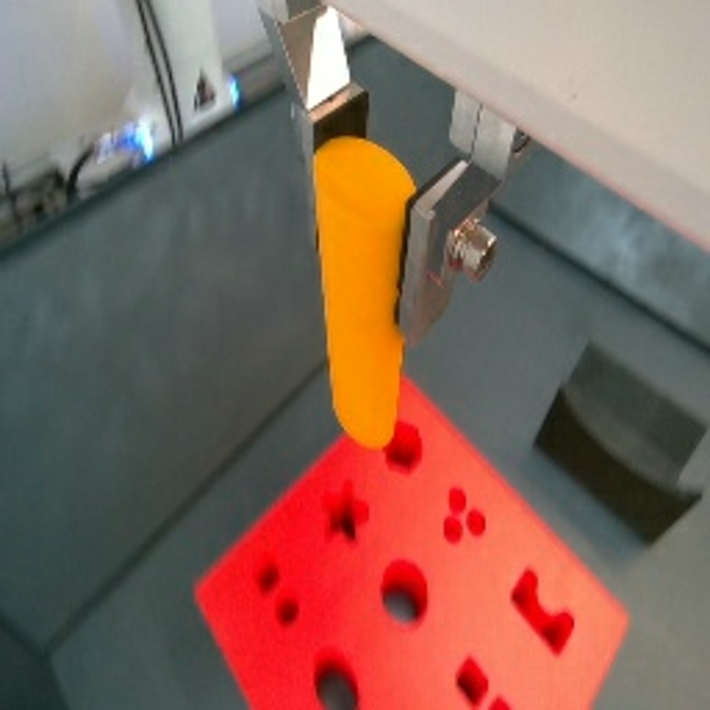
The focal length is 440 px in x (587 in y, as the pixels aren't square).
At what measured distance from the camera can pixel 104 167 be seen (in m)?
0.601

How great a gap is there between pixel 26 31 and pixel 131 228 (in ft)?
1.832

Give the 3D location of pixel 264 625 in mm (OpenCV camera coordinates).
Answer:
(-59, 146, 314)

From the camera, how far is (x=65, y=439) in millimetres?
355

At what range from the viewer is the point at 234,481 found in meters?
0.424

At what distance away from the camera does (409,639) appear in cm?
30.9

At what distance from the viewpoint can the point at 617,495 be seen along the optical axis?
393 mm

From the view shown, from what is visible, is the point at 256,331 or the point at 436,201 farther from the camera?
the point at 256,331

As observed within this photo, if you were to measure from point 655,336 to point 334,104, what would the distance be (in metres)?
0.535

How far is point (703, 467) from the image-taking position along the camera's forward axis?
430mm

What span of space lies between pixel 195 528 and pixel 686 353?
1.833 feet

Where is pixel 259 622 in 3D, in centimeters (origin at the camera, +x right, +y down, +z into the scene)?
(-6.4, 14.5, 31.5)

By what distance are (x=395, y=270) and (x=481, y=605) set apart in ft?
0.854

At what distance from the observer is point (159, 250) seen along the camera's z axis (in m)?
0.395

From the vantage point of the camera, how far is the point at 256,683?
296mm

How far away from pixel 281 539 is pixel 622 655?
285 millimetres

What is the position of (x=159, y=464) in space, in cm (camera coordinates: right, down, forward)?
(-17.1, 7.3, 39.4)

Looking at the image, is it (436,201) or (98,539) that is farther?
(98,539)

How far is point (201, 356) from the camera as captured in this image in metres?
0.414

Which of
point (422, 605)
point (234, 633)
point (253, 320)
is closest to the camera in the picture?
point (234, 633)

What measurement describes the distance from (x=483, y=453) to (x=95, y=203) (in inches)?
15.90

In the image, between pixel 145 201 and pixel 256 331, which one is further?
pixel 256 331

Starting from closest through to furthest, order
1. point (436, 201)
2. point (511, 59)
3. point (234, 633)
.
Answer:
1. point (511, 59)
2. point (436, 201)
3. point (234, 633)
